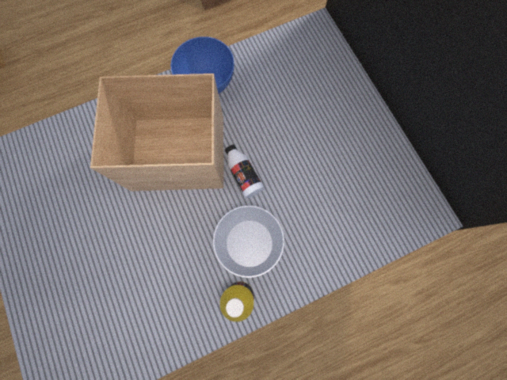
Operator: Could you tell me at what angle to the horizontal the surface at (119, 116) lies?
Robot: 90°
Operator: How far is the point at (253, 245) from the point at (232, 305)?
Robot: 21.9 cm
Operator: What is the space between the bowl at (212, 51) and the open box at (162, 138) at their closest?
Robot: 2.8 cm
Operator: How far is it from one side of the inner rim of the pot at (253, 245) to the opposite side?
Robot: 14.6 cm
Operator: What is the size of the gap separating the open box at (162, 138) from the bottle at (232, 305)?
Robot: 23.3 cm
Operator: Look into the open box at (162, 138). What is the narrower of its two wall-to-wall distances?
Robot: 19.4 cm
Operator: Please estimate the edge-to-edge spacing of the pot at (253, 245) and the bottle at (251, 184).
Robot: 4.3 cm
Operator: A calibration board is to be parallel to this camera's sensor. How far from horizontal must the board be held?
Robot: 14°
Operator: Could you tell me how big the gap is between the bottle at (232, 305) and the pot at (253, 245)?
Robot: 1.6 cm
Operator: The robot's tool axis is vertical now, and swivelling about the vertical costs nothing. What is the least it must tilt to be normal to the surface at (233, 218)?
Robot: 80°
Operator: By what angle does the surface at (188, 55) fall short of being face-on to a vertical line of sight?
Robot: 67°
